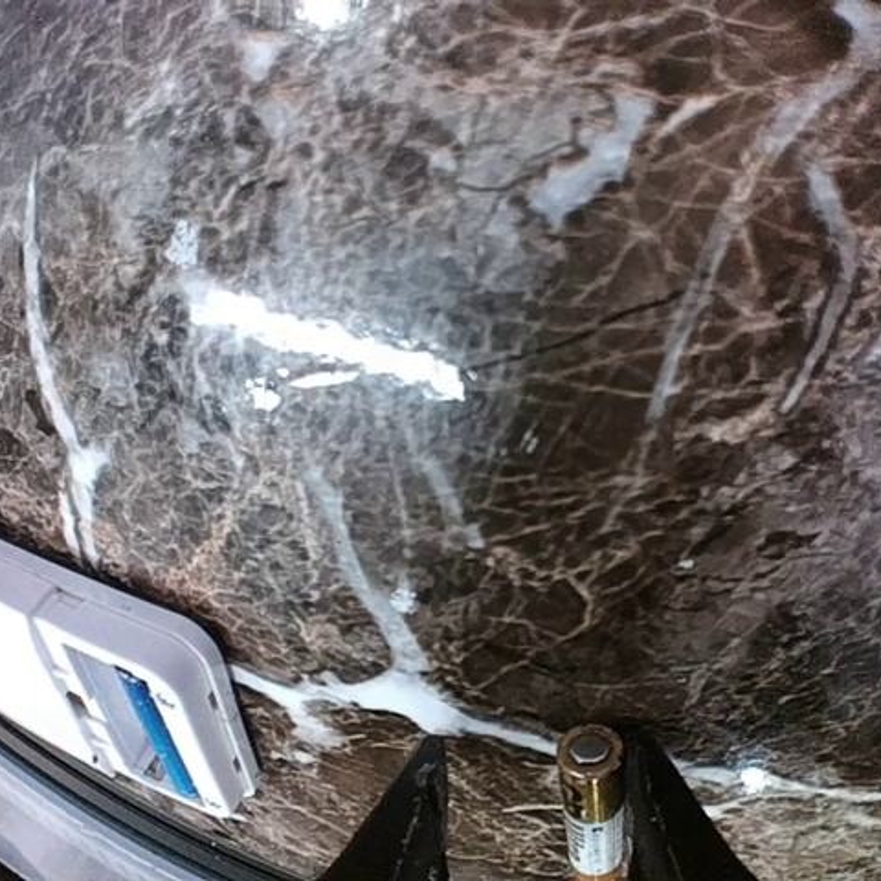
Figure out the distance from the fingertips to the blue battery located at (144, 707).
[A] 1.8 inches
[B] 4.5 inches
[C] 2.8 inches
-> [C]
